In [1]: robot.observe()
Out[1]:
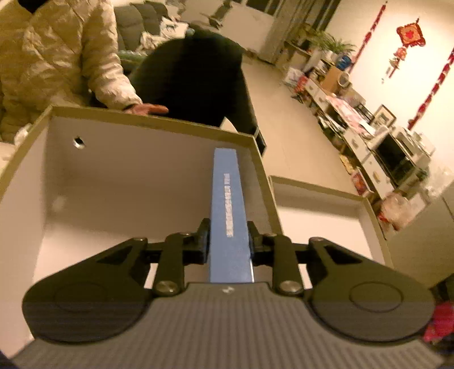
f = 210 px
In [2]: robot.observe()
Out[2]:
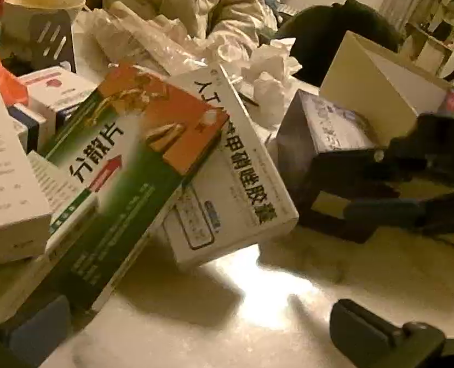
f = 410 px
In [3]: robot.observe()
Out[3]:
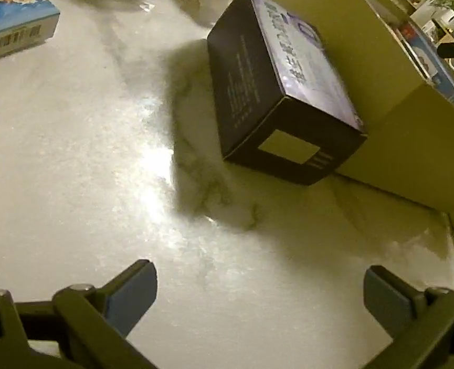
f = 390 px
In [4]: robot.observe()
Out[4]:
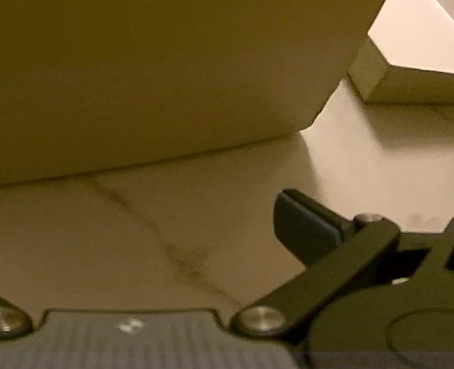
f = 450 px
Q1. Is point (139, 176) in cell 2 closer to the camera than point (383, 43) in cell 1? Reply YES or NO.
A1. YES

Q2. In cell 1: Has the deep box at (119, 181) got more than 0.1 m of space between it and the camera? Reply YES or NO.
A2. YES

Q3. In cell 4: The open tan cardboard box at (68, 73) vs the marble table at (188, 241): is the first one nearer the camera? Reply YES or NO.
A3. YES

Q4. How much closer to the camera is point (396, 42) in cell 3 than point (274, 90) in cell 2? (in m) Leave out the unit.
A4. 0.20

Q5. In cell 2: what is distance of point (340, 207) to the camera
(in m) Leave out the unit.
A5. 0.32

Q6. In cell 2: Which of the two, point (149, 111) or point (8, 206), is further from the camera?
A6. point (149, 111)

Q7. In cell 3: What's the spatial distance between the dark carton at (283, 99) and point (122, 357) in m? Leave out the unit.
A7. 0.17

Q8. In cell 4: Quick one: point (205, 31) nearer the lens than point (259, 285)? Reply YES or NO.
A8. YES

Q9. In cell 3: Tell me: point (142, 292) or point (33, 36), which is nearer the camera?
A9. point (142, 292)

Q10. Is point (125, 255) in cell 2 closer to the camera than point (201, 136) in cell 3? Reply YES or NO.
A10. YES

